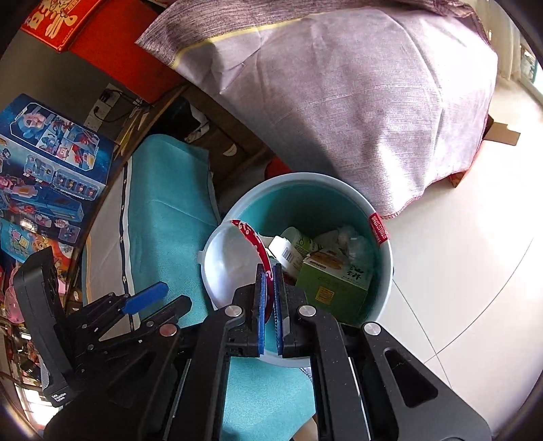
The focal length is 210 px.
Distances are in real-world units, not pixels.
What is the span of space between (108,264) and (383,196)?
0.556m

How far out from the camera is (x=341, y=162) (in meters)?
0.217

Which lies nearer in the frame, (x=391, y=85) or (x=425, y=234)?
(x=391, y=85)

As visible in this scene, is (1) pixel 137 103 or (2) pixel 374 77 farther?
(1) pixel 137 103

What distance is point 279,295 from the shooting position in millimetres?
94

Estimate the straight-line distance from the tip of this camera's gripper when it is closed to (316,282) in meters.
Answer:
0.151

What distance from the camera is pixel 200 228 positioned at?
15.00 inches

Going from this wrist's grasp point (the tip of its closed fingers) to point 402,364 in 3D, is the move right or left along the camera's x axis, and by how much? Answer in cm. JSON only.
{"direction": "right", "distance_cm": 4.5}

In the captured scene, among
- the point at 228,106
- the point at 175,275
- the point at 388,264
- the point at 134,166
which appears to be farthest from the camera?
the point at 134,166

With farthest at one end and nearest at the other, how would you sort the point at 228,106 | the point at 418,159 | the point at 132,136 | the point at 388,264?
the point at 132,136 → the point at 228,106 → the point at 418,159 → the point at 388,264

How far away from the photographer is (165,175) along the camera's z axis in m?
0.403

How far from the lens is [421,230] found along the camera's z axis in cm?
49.7

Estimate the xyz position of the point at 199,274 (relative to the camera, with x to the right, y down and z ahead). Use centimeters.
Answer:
(-10.8, 8.8, 30.5)

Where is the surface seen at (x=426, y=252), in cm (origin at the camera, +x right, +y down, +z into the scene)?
(45.7, 9.8, 47.3)

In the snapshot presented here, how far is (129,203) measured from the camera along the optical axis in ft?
1.238

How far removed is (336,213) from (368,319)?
0.531 ft

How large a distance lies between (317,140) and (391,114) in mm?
94

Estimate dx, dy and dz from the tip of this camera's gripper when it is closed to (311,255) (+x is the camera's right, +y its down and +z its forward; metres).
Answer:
(0.061, 0.017, 0.168)

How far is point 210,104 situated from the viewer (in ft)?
1.539

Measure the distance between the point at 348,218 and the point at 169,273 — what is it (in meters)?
0.262

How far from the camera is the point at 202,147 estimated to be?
22.70 inches

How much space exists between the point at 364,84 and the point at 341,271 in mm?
238

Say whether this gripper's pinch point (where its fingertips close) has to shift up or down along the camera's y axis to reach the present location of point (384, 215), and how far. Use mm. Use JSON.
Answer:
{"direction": "up", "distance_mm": 40}

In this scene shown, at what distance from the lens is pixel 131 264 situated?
0.308 metres

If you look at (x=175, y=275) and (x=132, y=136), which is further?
(x=132, y=136)

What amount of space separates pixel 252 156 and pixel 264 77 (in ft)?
1.331

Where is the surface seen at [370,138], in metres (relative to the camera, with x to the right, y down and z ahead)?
(0.109, -0.085, 0.193)
